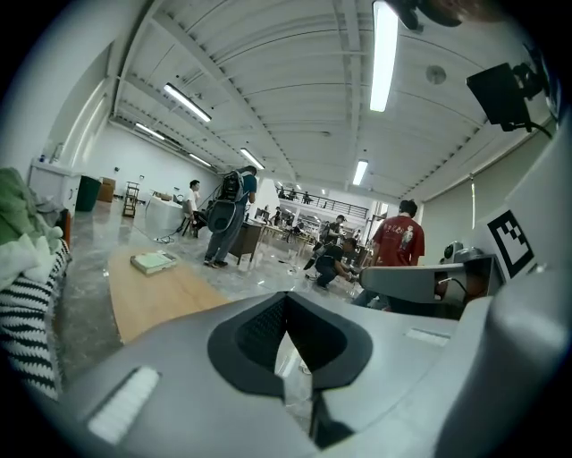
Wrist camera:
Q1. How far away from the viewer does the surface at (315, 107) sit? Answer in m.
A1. roughly 1.748 m

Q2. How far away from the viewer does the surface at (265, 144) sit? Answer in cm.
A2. roughly 333.5 cm

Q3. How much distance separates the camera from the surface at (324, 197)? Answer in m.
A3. roughly 4.455 m

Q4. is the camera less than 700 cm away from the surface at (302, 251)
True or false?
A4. true

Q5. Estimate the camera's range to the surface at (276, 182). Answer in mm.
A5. roughly 4669 mm

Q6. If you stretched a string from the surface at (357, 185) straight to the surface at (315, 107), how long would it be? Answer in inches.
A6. roughly 115.9 in

